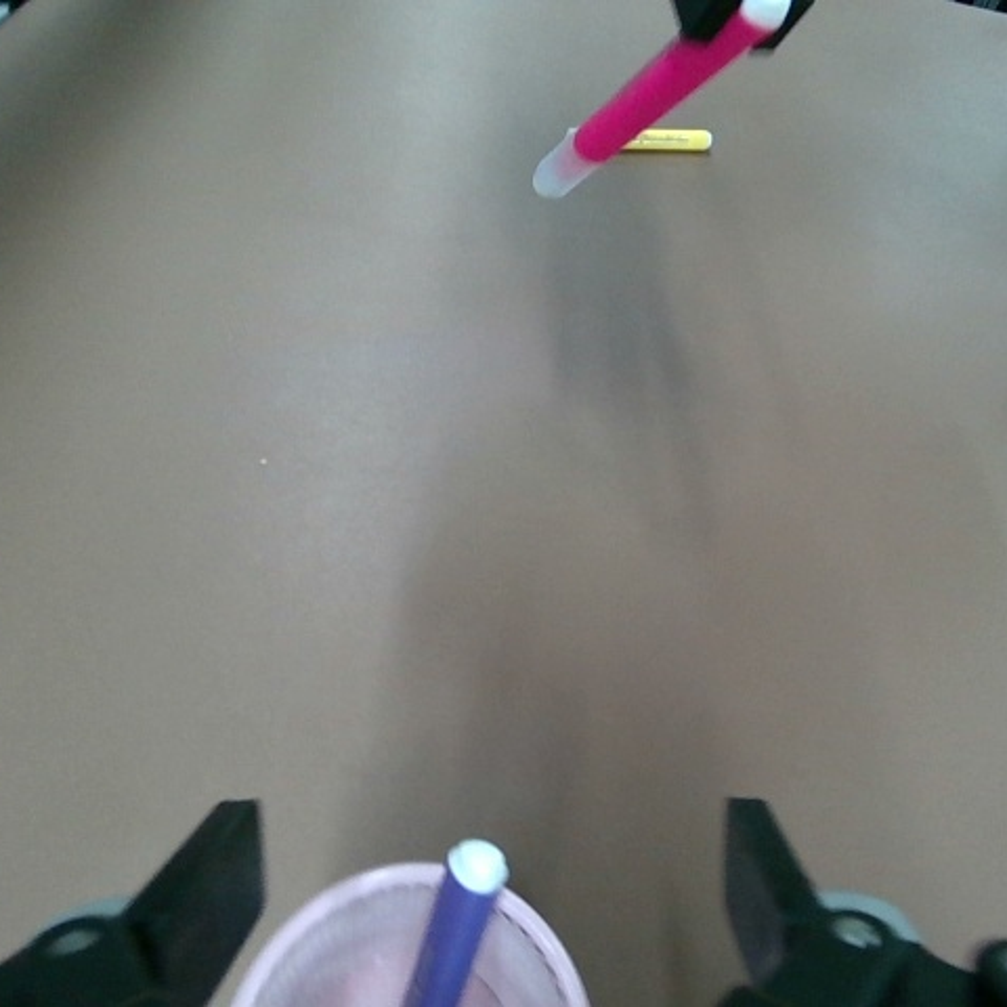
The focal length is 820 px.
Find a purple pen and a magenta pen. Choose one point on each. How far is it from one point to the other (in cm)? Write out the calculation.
Purple pen: at (458, 932), depth ≈ 17.4 cm
Magenta pen: at (651, 101), depth ≈ 31.3 cm
Gap across the image ≈ 25.6 cm
Depth gap = 31.3 - 17.4 = 13.9 cm
Distance = √(gap across the image² + depth gap²) = √(25.6² + 13.9²) = 29.1 cm
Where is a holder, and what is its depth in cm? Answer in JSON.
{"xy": [319, 955], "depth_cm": 22.2}
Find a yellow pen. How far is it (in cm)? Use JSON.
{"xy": [663, 141], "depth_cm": 70.1}
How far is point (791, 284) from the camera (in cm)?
60.8
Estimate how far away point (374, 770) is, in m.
0.331
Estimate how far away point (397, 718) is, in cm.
34.6
